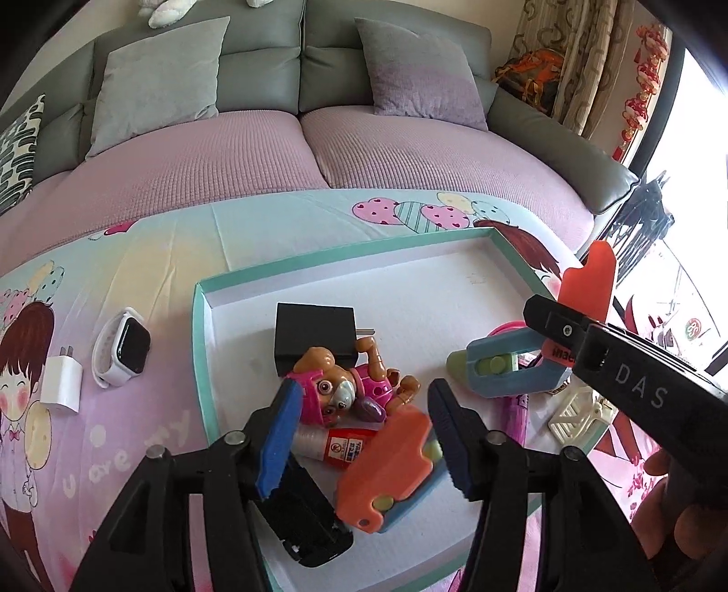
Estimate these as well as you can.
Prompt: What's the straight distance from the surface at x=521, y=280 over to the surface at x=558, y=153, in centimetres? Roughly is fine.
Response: approx. 79 centimetres

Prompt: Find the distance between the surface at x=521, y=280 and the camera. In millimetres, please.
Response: approx. 256 millimetres

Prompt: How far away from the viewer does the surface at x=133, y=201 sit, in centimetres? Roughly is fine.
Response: approx. 29 centimetres

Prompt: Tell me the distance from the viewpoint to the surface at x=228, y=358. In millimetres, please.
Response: approx. 180 millimetres

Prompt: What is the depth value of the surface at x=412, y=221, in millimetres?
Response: approx. 300 millimetres

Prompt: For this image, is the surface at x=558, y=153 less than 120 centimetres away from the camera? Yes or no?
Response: yes

